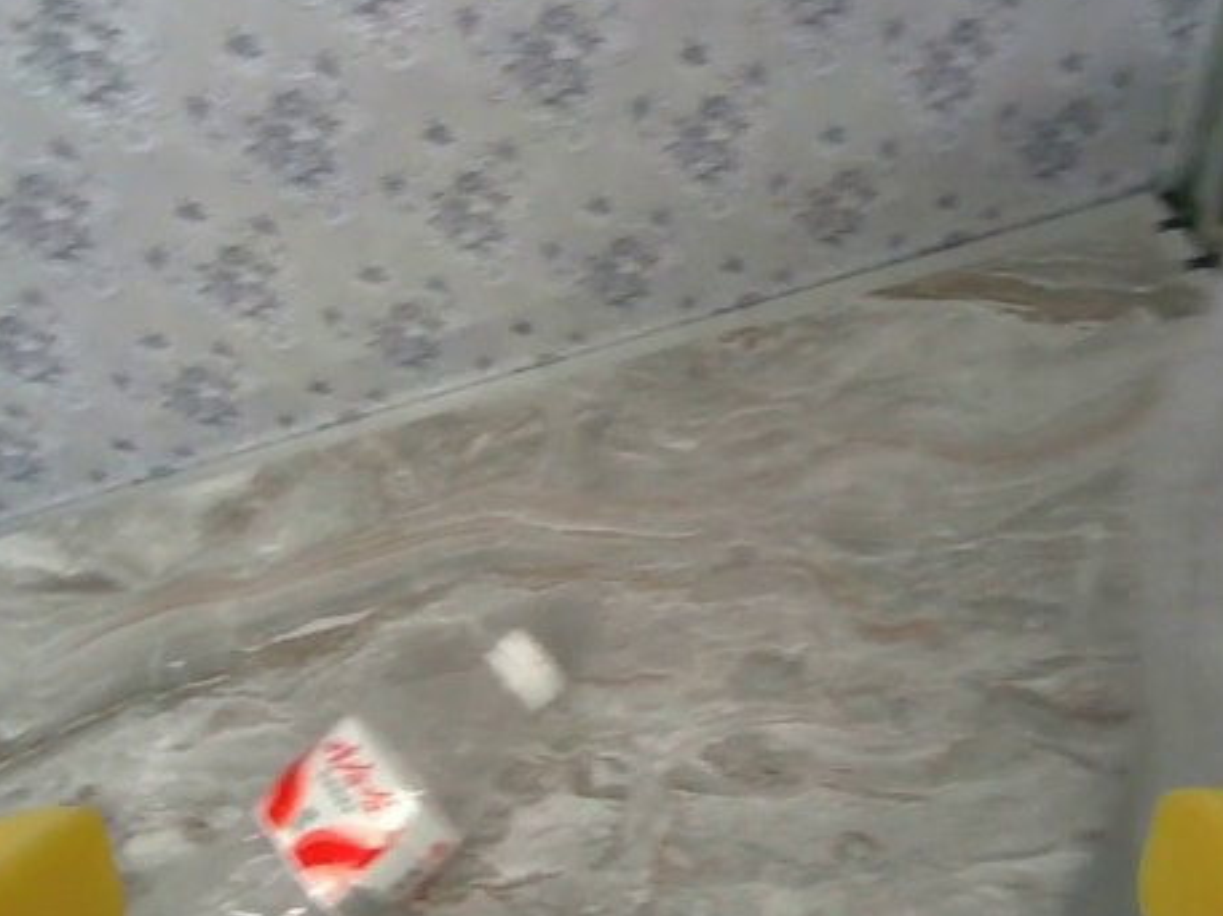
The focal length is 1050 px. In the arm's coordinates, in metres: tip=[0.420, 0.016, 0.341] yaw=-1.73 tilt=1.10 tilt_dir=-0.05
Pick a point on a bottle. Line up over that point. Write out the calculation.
Bottle: pixel (351, 828)
Spot straight below the gripper: below the picture
Gap right in the picture ~ -0.160 m
Gap up in the picture ~ 0.094 m
Picture right, in the arm's axes = (cos(yaw), sin(yaw)) = (cos(-1.73), sin(-1.73)) = (-0.159, -0.987)
Picture up, in the arm's axes = (-sin(yaw), cos(yaw)) = (0.987, -0.159)
Move = gap right * picture right + gap up * picture up = -0.160 * (-0.159, -0.987) + 0.094 * (0.987, -0.159) = (0.118, 0.143) m
New position = tip + move = (0.420, 0.016) + (0.118, 0.143) = (0.538, 0.159) m
Length of the move = sqrt(0.118**2 + 0.143**2) = 0.185 m
Lined up already (within 0.02 m)? 0.185 >= 0.02, so no
